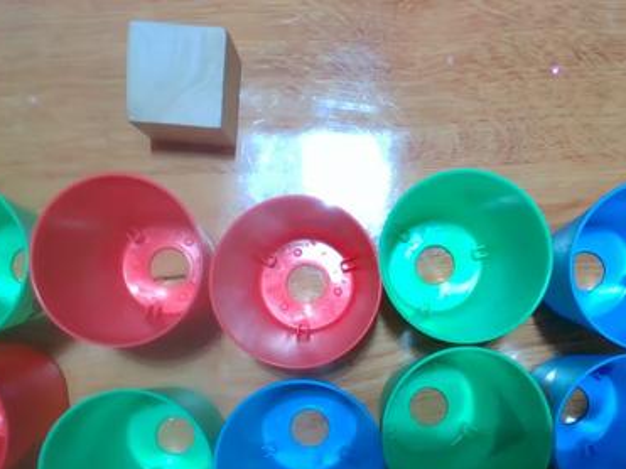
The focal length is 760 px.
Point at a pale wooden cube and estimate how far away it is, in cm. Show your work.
Position in the image: (181, 80)
Endpoints: (127, 81), (238, 87)
Apparent size = sqrt((238 - 127)^2 + (87 - 81)^2) = 111 px
Physical size ≈ 5.6 cm
Distance = focal length * physical size / apparent size = 760 * 5.6 / 111 = 38.3 cm
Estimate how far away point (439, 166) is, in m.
0.425
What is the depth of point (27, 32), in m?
0.424
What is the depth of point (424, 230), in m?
0.422
